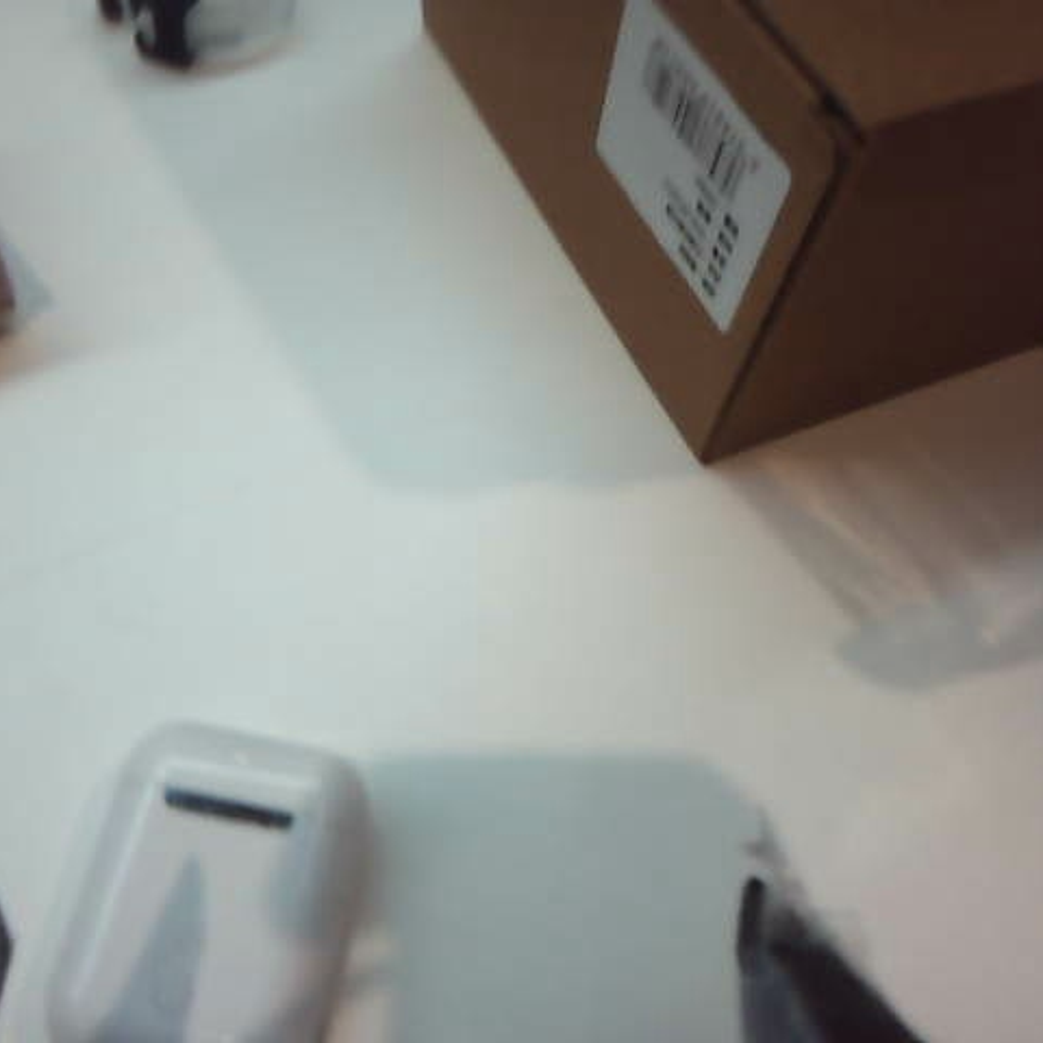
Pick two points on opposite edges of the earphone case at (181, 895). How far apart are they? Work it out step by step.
Physical size ≈ 4.6 cm
Opposite edges: (80, 873), (352, 932)
Size in the image = sqrt((352 - 80)^2 + (932 - 873)^2) = 278 px
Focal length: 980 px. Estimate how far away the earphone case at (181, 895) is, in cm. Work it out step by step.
Depth = focal length * physical size / size in the image = 980 * 4.6 / 278 = 16.2 cm
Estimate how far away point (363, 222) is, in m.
0.261
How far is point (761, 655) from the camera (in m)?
0.205
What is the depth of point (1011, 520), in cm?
22.5
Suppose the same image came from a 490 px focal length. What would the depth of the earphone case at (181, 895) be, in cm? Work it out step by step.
Depth = focal length * physical size / size in the image = 490 * 4.6 / 278 = 8.1 cm
